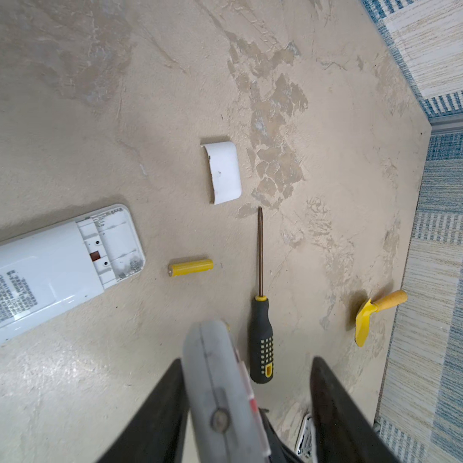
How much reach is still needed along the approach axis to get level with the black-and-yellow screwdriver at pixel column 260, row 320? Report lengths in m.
0.159 m
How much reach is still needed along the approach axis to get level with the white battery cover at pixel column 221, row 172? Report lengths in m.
0.181 m
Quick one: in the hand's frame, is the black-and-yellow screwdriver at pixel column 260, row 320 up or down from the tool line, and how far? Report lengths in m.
0.140 m down
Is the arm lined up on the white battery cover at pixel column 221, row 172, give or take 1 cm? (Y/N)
N
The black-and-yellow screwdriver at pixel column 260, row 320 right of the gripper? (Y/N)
Y
